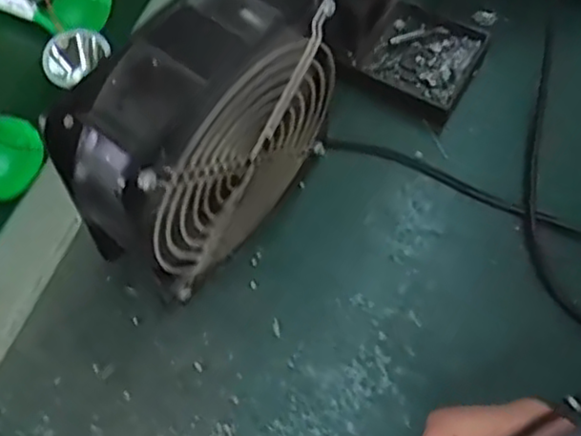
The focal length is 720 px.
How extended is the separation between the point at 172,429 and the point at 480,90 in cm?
26.7

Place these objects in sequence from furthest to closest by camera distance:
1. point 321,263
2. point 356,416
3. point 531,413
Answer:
point 321,263, point 356,416, point 531,413

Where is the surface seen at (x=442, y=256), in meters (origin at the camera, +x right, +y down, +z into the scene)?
(0.084, 0.021, 0.411)

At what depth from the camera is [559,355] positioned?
0.39 metres

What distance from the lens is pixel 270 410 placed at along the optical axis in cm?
38.0

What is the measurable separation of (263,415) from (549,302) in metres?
0.16

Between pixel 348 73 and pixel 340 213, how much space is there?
0.09 m

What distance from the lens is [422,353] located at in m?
0.39

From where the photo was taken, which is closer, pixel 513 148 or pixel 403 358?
pixel 403 358

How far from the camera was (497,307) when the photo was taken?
1.305 ft

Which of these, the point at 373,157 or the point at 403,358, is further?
the point at 373,157

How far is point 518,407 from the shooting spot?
0.31m

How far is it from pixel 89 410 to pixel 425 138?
0.813 feet

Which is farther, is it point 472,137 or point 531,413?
point 472,137

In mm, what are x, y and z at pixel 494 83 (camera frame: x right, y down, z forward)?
(124, -82, 442)

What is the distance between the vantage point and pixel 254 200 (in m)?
0.39

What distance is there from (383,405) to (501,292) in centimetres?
8.9

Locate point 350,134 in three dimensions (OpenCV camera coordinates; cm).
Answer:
(3.7, -5.2, 44.6)

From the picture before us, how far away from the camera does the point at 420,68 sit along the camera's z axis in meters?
0.45

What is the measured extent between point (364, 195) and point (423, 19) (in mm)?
122

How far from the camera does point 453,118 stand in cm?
44.1

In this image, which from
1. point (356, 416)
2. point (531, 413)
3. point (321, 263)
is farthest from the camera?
point (321, 263)

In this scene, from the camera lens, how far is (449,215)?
1.380 feet
